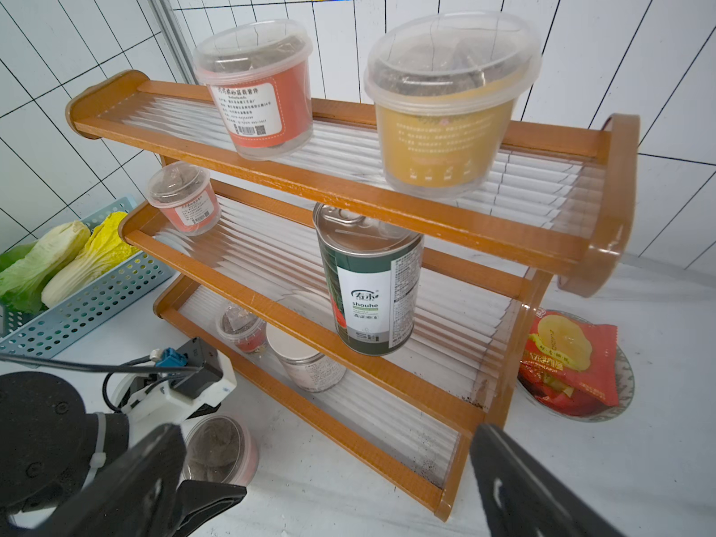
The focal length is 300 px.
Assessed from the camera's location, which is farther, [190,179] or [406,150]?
[190,179]

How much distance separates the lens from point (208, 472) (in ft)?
1.010

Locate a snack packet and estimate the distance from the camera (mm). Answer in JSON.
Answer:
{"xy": [570, 363], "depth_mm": 352}

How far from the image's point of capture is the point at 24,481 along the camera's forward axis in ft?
0.506

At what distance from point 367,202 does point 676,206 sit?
1.565ft

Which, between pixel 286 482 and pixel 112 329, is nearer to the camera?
pixel 286 482

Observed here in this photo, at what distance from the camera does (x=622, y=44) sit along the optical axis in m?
0.364

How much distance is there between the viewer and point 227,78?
0.175m

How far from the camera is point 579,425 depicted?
0.371m

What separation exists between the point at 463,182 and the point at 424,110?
5.0 cm

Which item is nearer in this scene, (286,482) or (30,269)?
(286,482)

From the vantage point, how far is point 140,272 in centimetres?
50.6

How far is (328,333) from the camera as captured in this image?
0.287 meters

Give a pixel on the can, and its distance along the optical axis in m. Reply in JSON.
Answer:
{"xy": [369, 288], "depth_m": 0.202}

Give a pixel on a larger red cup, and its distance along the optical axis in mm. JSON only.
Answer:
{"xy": [263, 88], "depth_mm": 183}

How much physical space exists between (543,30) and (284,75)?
0.371 m

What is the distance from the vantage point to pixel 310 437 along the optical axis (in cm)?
37.6

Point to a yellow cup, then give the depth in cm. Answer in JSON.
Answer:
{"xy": [443, 106], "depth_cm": 13.4}

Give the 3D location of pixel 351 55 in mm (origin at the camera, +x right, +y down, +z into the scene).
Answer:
(-13, -333, 505)

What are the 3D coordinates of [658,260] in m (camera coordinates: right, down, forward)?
(0.441, -0.011, 0.496)

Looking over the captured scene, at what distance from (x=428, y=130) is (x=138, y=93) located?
1.274 feet
